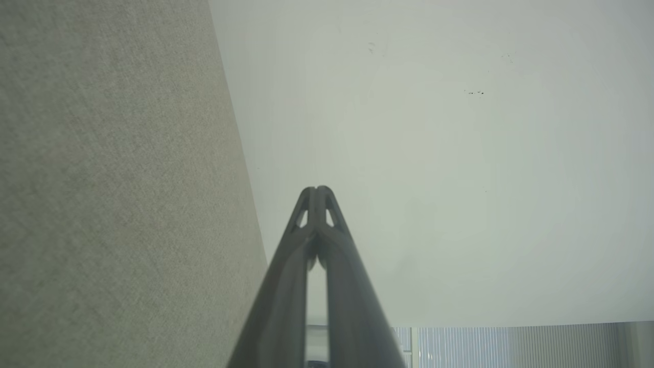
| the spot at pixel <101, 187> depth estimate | 14.5 cm. |
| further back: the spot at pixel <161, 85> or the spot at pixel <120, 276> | The spot at pixel <161, 85>. |
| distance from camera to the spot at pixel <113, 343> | 15.2 cm. |
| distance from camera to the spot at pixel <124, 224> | 16.2 cm. |
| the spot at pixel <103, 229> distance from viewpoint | 14.7 cm. |
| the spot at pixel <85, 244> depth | 13.6 cm. |
